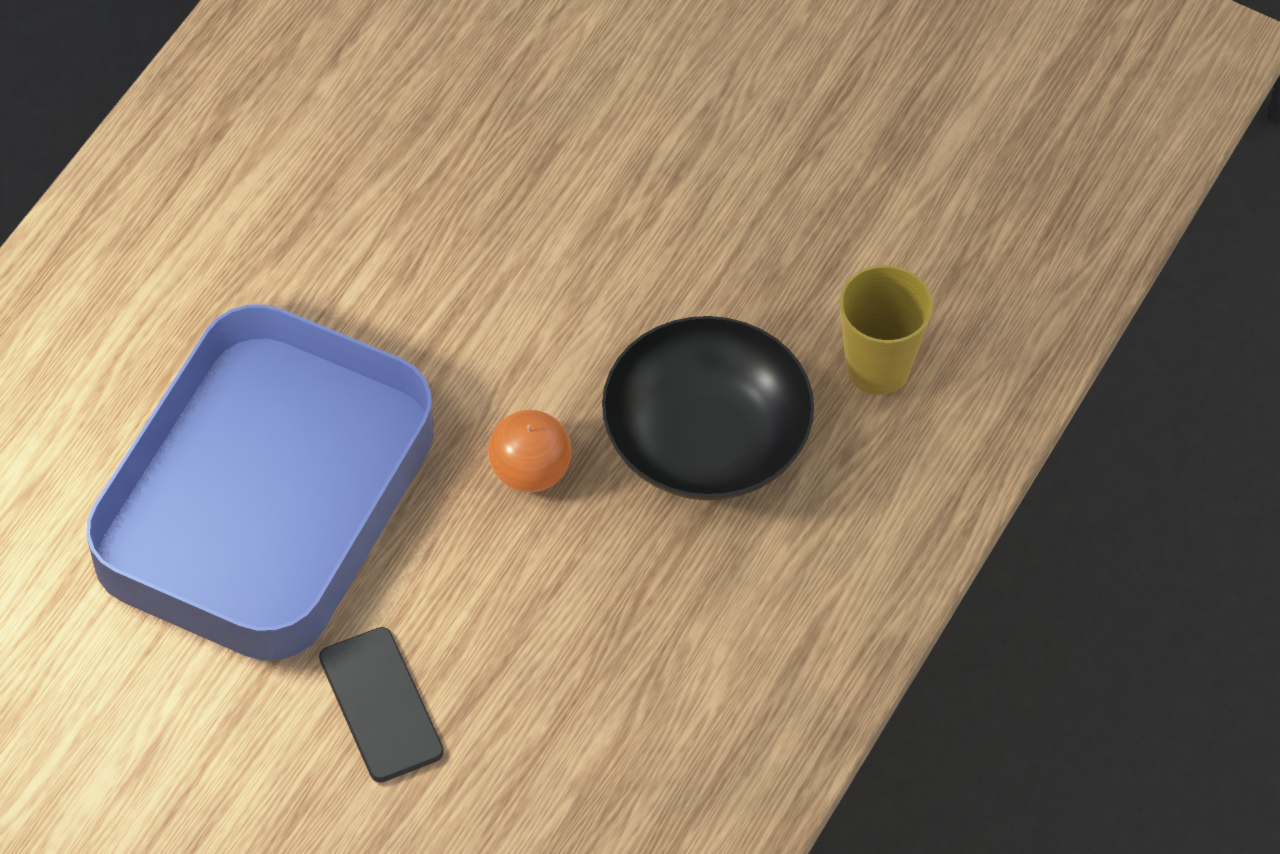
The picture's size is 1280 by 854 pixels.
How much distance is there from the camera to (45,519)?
11.146 ft

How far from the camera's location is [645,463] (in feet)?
11.207

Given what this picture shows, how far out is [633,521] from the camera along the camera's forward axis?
3402 millimetres

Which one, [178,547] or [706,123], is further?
[706,123]

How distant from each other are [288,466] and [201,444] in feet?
0.284

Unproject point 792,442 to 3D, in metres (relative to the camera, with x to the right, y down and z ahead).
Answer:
(0.143, 0.015, 3.415)

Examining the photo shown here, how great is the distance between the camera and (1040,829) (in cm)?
400.7

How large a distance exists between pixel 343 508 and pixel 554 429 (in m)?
0.213

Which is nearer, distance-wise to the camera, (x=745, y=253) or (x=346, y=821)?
(x=346, y=821)

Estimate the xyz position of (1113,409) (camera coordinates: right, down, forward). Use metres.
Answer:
(0.558, -0.021, 4.289)

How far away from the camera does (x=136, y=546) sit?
133.07 inches

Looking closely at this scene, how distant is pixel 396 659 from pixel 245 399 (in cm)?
32.0

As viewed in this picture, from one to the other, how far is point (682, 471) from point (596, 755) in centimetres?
30.5

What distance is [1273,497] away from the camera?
4.229 meters

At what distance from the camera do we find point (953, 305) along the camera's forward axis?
11.584 ft

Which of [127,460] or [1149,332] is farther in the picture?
[1149,332]

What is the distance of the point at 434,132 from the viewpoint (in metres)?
3.632
